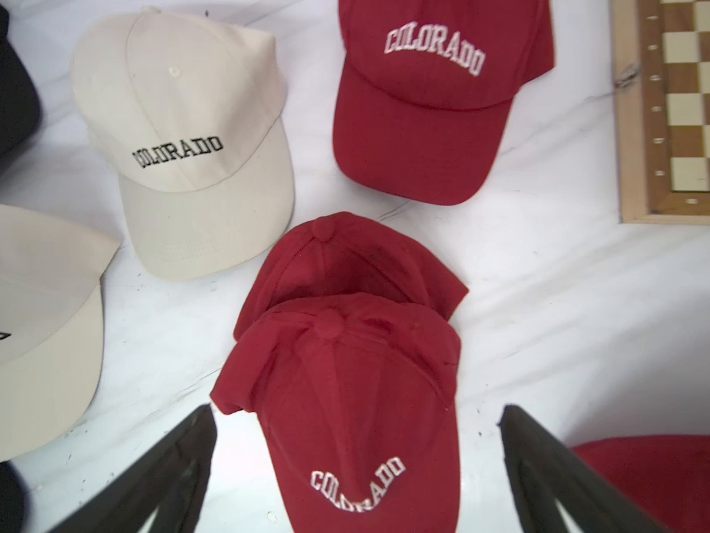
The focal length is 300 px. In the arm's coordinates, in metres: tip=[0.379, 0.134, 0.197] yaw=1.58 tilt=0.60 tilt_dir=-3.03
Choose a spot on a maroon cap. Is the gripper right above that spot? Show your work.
Maroon cap: at (341, 367)
Where the gripper would land: (367, 370)
Error right in the picture ≈ -0.014 m
Error up in the picture ≈ 0.003 m
Picture right, in the arm's axes = (cos(yaw), sin(yaw)) = (cos(1.58), sin(1.58)) = (-0.009, 1.000)
Picture up, in the arm's axes = (-sin(yaw), cos(yaw)) = (-1.000, -0.009)
Move = error right · picture right + error up · picture up = -0.014 · (-0.009, 1.000) + 0.003 · (-1.000, -0.009) = (-0.003, -0.014) m
Goal = tip + move = (0.379, 0.134) + (-0.003, -0.014) = (0.376, 0.120) m
Distance to move = √((-0.003)² + (-0.014)²) = 0.014 m
Lined up (within 0.02 m)? 0.014 < 0.02, so yes
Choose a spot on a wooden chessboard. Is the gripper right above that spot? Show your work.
Wooden chessboard: at (702, 56)
Where the gripper would land: (367, 370)
Error right in the picture ≈ 0.279 m
Error up in the picture ≈ 0.227 m
Picture right, in the arm's axes = (cos(yaw), sin(yaw)) = (cos(1.58), sin(1.58)) = (-0.009, 1.000)
Picture up, in the arm's axes = (-sin(yaw), cos(yaw)) = (-1.000, -0.009)
Move = error right · picture right + error up · picture up = 0.279 · (-0.009, 1.000) + 0.227 · (-1.000, -0.009) = (-0.230, 0.277) m
Goal = tip + move = (0.379, 0.134) + (-0.230, 0.277) = (0.149, 0.411) m
Distance to move = √((-0.230)² + 0.277²) = 0.360 m
Lined up (within 0.02 m)? 0.360 ≥ 0.02, so no
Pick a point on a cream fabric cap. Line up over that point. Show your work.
Cream fabric cap: at (179, 87)
Where the gripper would land: (367, 370)
Error right in the picture ≈ -0.140 m
Error up in the picture ≈ 0.180 m
Picture right, in the arm's axes = (cos(yaw), sin(yaw)) = (cos(1.58), sin(1.58)) = (-0.009, 1.000)
Picture up, in the arm's axes = (-sin(yaw), cos(yaw)) = (-1.000, -0.009)
Move = error right · picture right + error up · picture up = -0.140 · (-0.009, 1.000) + 0.180 · (-1.000, -0.009) = (-0.179, -0.142) m
Goal = tip + move = (0.379, 0.134) + (-0.179, -0.142) = (0.200, -0.008) m
Distance to move = √((-0.179)² + (-0.142)²) = 0.228 m
Lined up already (within 0.02 m)? 0.228 ≥ 0.02, so no
